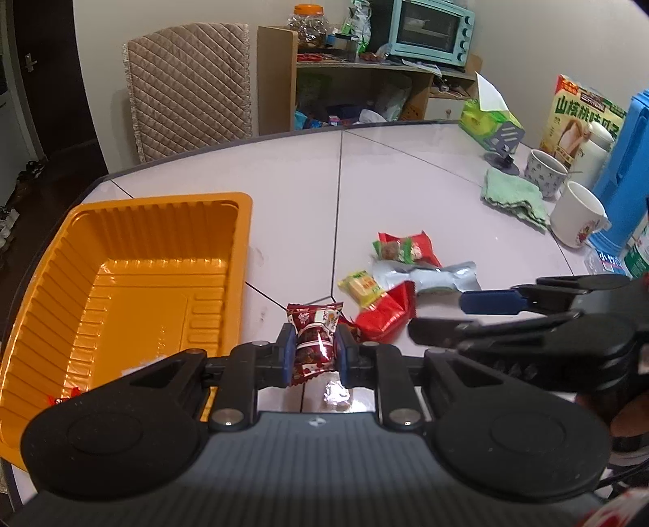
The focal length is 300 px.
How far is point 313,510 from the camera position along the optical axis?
0.035 m

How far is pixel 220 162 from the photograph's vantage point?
0.453 m

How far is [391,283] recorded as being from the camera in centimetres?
29.8

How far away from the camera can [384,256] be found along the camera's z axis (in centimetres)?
30.4

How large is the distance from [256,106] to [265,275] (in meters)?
1.173

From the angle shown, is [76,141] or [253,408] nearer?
[253,408]

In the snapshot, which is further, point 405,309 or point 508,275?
point 508,275

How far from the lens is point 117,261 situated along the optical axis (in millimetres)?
295

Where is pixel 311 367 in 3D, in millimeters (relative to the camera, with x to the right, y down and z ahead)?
(-2, 54, 140)

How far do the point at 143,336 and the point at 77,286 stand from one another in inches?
3.96

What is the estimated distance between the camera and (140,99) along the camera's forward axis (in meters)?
0.789

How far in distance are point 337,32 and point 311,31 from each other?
21.9 cm

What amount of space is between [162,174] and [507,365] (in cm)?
49.3

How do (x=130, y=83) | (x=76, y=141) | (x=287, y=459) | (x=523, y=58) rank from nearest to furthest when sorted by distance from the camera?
(x=287, y=459), (x=130, y=83), (x=523, y=58), (x=76, y=141)

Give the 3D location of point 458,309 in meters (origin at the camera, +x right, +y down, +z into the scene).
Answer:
(0.149, 0.056, 0.289)

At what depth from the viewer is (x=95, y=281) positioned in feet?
0.895

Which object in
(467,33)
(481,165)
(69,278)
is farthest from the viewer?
(467,33)

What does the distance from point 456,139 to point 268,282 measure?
55.2 cm

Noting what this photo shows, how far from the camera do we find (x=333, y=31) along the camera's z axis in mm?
1015

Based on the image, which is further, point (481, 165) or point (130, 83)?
point (130, 83)

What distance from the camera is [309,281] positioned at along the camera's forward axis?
0.994 feet

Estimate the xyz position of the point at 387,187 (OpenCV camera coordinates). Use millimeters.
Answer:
(105, -102, 430)

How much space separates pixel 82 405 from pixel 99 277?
293mm
